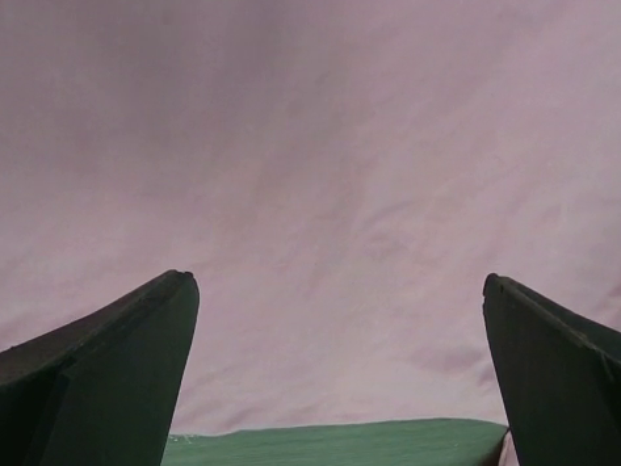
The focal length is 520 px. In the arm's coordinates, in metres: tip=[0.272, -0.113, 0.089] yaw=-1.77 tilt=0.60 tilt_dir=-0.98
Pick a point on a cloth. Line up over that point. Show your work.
Cloth: at (342, 109)
Where the gripper would land: (258, 184)
Error right in the image ≈ 0.037 m
Error up in the image ≈ 0.027 m
Image right, in the arm's axes = (cos(yaw), sin(yaw)) = (cos(-1.77), sin(-1.77)) = (-0.198, -0.980)
Image up, in the arm's axes = (-sin(yaw), cos(yaw)) = (0.980, -0.198)
Move = error right × image right + error up × image up = 0.037 × (-0.198, -0.980) + 0.027 × (0.980, -0.198) = (0.019, -0.042) m
New position = tip + move = (0.272, -0.113) + (0.019, -0.042) = (0.291, -0.155) m
Distance to move = √(0.019² + (-0.042)²) = 0.046 m
Lined up already (within 0.02 m)? 0.046 ≥ 0.02, so no
